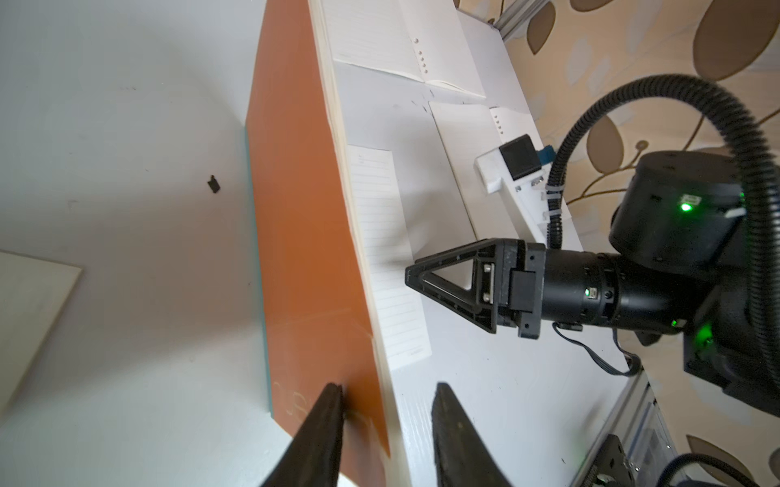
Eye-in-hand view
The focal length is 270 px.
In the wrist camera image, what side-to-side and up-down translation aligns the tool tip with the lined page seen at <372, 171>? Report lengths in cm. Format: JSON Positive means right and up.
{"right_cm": -1.8, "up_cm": 2.0}
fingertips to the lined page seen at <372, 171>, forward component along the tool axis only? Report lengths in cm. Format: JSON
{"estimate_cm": 23.1}
